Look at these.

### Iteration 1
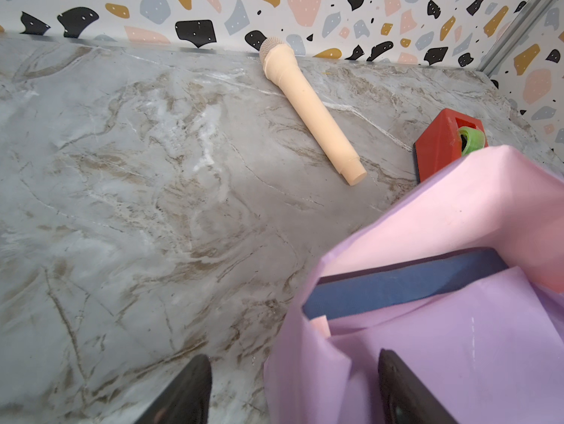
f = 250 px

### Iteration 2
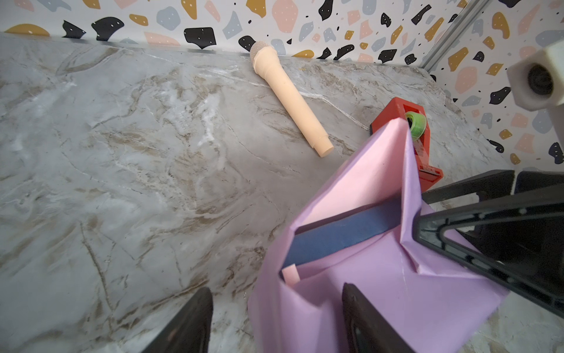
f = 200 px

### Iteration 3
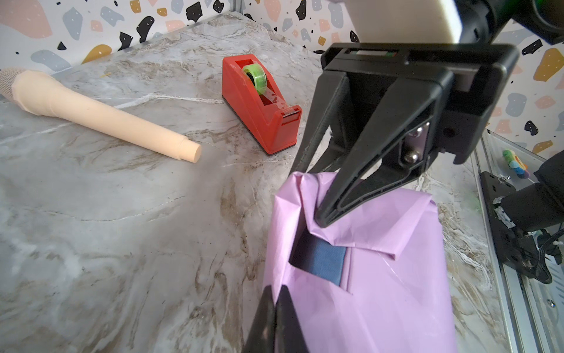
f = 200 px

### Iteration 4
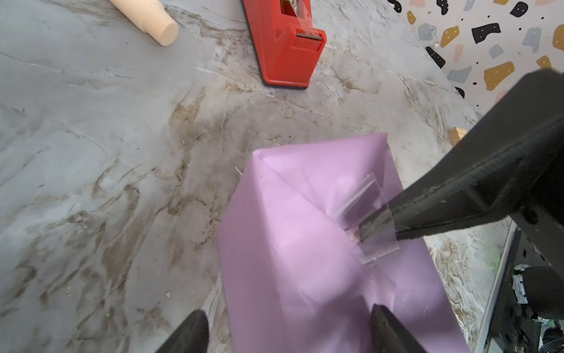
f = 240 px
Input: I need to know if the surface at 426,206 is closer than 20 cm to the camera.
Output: Yes.
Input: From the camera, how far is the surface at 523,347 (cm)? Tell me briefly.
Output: It's 28.5 cm away.
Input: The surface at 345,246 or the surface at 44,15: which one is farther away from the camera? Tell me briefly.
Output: That would be the surface at 44,15.
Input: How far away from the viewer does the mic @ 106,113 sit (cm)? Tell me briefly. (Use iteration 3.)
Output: 24.4 cm from the camera.
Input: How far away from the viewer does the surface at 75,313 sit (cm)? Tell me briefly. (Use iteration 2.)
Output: I'd say 16.8 cm.
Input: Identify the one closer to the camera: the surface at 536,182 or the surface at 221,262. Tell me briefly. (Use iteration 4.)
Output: Pretty sure it's the surface at 536,182.
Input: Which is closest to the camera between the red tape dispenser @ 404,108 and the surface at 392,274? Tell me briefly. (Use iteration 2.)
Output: The closer one is the surface at 392,274.
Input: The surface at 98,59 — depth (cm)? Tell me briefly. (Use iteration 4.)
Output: I'd estimate 22.4 cm.
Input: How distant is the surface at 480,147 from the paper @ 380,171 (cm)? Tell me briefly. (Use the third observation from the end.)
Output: Around 54.3 cm, point to point.
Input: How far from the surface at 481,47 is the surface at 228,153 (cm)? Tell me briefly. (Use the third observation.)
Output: That's roughly 26.7 cm.
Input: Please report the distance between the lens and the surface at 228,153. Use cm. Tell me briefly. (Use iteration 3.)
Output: About 29.7 cm from the camera.
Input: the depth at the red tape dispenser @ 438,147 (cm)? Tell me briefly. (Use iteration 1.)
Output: 32.0 cm.
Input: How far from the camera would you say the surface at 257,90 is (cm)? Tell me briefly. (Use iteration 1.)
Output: Somewhere near 37.7 cm.
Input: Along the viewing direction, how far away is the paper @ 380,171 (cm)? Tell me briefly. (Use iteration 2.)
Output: I'd estimate 11.6 cm.
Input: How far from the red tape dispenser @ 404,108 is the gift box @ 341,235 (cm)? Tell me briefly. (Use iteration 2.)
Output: 30.6 cm
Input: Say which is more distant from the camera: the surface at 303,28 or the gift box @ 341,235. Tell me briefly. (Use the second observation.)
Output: The surface at 303,28.
